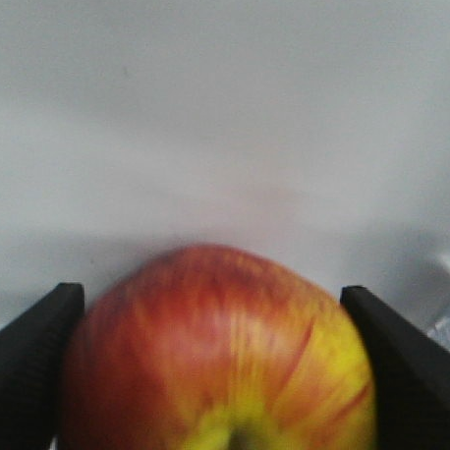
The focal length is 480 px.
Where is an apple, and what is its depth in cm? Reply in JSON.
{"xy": [213, 351], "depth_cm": 9.1}
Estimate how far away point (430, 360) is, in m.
0.085
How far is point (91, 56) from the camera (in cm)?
11.6
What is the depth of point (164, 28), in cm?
11.7
